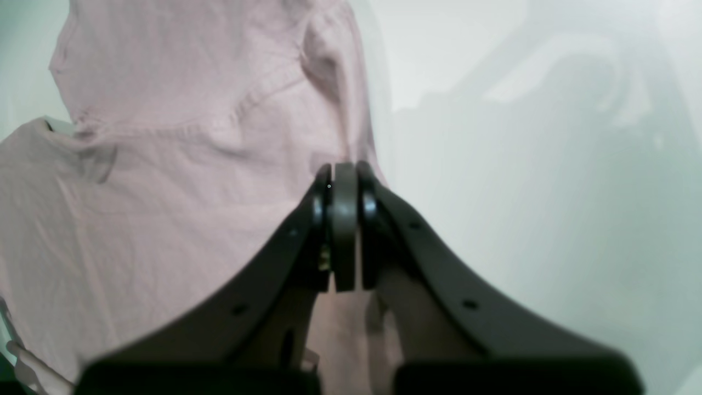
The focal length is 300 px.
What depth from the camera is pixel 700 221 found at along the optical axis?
0.097 metres

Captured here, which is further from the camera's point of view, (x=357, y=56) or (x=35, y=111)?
(x=35, y=111)

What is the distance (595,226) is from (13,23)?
423 millimetres

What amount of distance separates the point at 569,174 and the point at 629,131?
0.072 ft

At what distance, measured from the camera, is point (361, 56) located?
0.437ft

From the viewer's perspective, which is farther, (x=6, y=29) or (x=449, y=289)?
(x=6, y=29)

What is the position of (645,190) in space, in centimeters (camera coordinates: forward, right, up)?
(10.1, 10.0, 0.3)

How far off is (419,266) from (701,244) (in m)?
0.106

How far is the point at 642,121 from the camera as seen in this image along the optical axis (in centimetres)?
9.8

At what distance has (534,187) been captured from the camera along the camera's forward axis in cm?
11.5

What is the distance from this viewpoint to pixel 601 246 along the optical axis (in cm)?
10.9

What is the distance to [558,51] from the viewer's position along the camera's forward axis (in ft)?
0.345

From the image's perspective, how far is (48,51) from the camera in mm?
229

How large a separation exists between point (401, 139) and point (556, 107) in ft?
0.191

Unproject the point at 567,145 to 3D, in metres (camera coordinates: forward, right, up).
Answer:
(0.108, 0.078, 0.019)

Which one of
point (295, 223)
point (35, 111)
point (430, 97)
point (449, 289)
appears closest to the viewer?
point (449, 289)

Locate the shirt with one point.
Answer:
(164, 164)

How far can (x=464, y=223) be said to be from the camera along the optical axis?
127 millimetres
